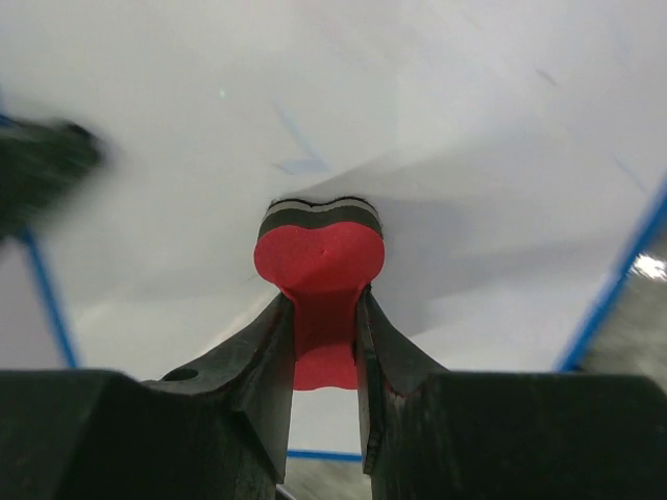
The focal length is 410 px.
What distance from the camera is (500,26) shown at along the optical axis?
0.101 meters

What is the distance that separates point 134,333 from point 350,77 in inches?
5.02

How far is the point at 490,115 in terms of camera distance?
0.114m

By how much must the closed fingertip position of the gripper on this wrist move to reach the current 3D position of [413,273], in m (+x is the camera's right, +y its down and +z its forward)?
(0.032, -0.009, 0.003)

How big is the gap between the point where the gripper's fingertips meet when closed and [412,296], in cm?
3.4

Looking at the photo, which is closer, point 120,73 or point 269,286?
point 120,73

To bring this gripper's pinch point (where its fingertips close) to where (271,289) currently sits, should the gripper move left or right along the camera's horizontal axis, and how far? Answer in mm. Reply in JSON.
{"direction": "left", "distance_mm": 21}

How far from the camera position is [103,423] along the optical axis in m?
0.033

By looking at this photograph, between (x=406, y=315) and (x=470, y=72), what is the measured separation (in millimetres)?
94

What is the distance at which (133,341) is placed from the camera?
16.4 centimetres

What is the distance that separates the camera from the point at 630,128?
0.114m

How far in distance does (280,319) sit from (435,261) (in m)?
0.063

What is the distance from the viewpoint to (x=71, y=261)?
0.473ft

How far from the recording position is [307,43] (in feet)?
0.346

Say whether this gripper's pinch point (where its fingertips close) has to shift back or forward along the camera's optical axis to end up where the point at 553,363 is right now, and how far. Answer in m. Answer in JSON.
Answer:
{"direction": "forward", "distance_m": 0.027}

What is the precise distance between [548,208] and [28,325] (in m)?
0.200

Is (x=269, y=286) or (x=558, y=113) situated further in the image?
(x=269, y=286)

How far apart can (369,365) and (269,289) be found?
0.078m

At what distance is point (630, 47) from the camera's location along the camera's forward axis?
10.2cm

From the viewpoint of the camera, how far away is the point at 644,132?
11.5 centimetres

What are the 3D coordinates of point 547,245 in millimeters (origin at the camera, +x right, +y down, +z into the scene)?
(70, -1, 140)

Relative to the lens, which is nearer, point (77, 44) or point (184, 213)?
point (77, 44)

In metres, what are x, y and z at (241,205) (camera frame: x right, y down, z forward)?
(-0.034, -0.014, 0.138)

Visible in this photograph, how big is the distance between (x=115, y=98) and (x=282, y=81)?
50mm

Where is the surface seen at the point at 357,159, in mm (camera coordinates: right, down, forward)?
(5, -27, 125)
